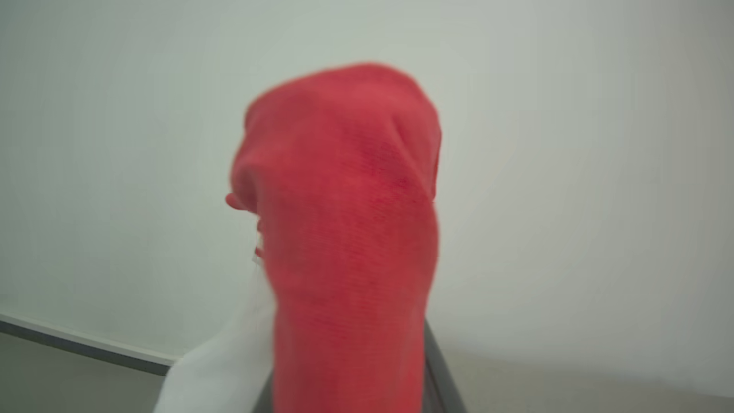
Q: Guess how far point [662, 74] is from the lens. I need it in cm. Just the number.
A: 48.6
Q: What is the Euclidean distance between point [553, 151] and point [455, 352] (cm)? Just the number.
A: 46.6
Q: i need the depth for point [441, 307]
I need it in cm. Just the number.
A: 60.4
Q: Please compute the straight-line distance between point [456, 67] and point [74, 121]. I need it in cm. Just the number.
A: 75.5
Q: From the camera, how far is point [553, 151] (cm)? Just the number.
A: 52.7
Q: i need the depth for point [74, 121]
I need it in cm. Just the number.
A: 53.4
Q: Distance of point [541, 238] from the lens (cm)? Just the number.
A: 56.5
